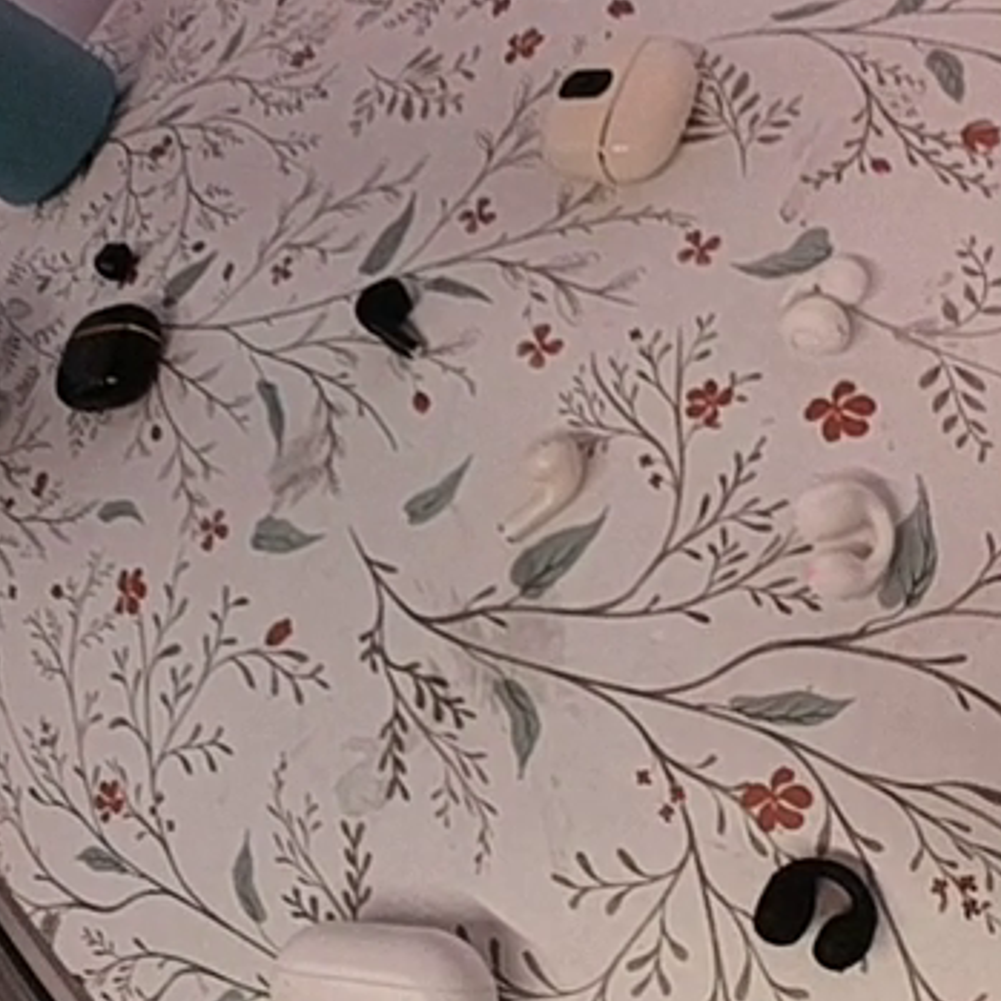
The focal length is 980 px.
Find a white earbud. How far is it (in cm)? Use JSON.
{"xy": [557, 463], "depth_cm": 25.4}
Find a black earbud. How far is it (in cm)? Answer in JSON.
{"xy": [793, 893], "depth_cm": 20.0}
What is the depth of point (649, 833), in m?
0.229
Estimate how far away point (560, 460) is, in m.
0.254
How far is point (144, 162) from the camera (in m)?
0.432
